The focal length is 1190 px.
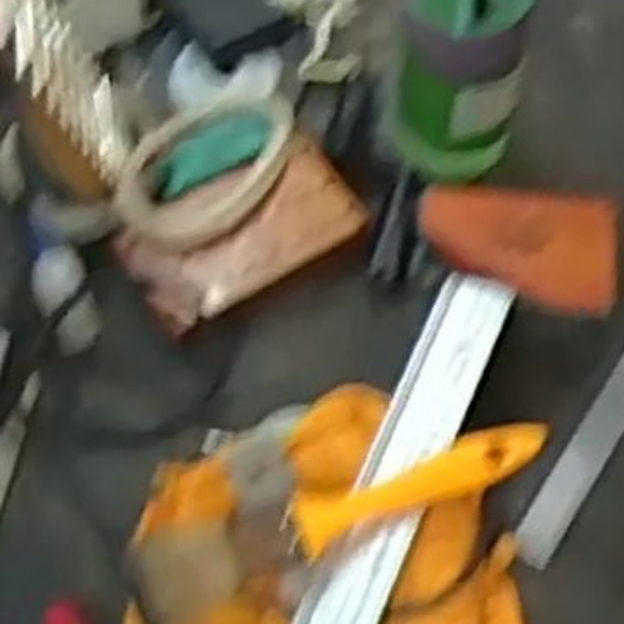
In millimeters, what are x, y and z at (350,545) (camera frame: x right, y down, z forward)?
(17, 104, 530)

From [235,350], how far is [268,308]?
0.03 metres

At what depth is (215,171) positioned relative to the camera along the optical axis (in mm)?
661

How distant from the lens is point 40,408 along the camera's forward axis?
0.62 meters

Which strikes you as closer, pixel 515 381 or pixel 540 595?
pixel 540 595

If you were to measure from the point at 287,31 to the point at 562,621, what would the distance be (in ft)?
1.24

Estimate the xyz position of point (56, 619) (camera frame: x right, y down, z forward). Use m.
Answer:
(-0.122, 0.147, 0.565)

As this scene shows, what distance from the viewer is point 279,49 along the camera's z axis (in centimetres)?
71.6

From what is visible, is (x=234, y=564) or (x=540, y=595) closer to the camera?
(x=234, y=564)

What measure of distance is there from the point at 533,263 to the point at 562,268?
0.01 m

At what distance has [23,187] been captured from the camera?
25.72 inches

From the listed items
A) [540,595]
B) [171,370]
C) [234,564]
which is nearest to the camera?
[234,564]

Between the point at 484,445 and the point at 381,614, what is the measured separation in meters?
0.09

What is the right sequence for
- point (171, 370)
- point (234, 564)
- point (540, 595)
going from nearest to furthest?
point (234, 564), point (540, 595), point (171, 370)

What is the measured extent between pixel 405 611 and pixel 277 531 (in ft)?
0.23

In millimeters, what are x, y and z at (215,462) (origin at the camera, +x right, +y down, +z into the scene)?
(-48, 74, 586)

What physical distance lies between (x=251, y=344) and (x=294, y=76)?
0.18 meters

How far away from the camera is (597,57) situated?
0.72m

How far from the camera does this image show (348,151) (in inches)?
26.57

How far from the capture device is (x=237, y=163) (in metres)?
0.66

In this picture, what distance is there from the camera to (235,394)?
2.020 ft

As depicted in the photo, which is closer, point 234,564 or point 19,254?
point 234,564

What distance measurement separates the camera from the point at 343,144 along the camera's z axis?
2.190 feet
